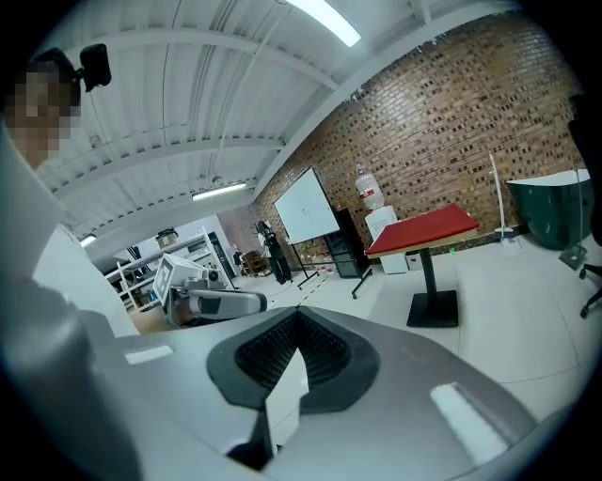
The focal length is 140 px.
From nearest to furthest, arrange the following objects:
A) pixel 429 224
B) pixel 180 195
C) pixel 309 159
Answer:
pixel 429 224, pixel 309 159, pixel 180 195

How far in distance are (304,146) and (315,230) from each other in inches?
62.88

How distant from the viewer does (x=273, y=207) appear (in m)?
3.72

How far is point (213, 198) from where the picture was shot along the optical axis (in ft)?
11.52

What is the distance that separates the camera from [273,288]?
124.87 inches

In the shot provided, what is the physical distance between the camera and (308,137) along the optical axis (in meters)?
2.19

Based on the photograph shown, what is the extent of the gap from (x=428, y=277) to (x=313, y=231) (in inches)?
62.09

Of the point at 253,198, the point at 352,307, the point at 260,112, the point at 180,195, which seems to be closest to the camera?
the point at 352,307

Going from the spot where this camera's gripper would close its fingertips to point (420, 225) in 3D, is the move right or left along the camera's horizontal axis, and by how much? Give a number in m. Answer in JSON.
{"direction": "right", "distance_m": 0.788}

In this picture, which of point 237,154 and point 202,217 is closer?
point 237,154

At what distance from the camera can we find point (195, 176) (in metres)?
2.39

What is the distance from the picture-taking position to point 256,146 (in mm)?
2286

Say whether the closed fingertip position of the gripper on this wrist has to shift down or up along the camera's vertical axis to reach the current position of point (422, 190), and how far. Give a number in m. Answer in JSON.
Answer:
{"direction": "up", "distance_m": 0.650}

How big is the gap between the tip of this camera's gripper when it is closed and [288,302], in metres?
2.47

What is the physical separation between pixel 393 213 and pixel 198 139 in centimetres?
297.5

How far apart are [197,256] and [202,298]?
9.874 feet

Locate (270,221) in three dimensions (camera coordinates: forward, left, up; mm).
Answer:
(4074, 860, 524)

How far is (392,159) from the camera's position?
4.858 ft

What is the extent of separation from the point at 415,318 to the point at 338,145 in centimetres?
235.1

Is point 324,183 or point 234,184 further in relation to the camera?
point 234,184

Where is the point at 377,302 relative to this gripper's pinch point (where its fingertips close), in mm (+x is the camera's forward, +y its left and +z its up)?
(1266, -855, -636)

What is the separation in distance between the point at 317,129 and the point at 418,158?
1.60 m

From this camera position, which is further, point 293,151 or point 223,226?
point 223,226

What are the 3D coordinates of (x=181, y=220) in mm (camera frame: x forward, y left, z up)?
(2970, 2997, 478)

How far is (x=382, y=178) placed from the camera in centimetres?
167.3

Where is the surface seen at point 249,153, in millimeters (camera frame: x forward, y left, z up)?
(2660, 1062, 1814)

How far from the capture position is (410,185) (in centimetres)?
145.5
